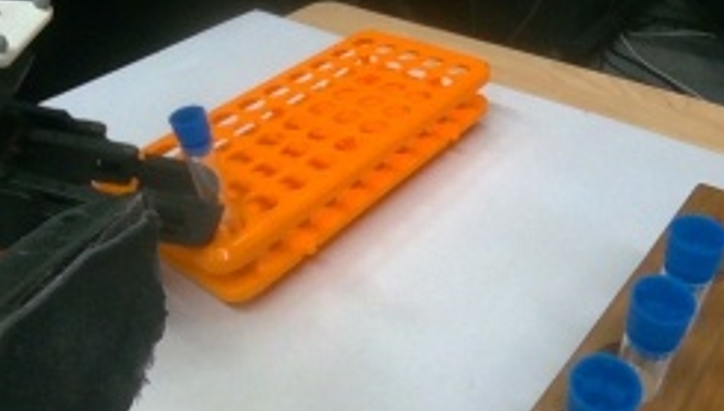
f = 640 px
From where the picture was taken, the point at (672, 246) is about 18 cm away.
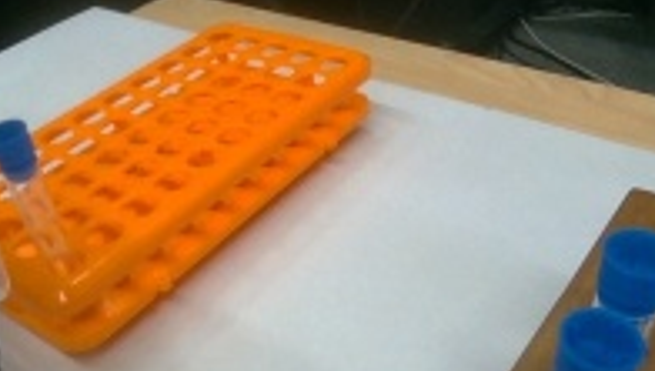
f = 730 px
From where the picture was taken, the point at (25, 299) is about 29 cm away.
